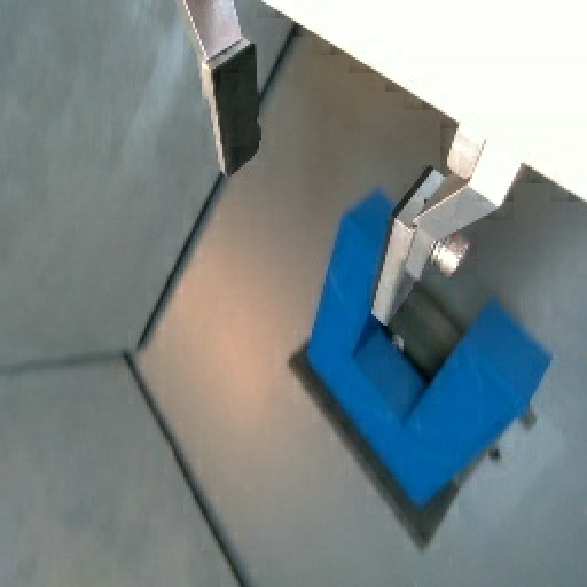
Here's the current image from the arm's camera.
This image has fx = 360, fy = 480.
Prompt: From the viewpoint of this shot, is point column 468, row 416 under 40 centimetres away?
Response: yes

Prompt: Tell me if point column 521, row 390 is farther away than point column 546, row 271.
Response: no

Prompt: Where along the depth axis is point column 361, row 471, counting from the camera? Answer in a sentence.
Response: That's 26.0 centimetres.

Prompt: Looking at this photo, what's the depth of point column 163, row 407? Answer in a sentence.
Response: The depth is 35.6 centimetres.

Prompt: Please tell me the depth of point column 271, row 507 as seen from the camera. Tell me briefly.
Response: Maybe 29.3 centimetres.

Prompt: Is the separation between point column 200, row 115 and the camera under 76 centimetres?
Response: yes

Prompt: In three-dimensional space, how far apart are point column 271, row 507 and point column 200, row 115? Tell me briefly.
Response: Around 25.7 centimetres, point to point.

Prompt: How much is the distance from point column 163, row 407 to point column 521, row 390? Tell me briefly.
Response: Approximately 31.1 centimetres.

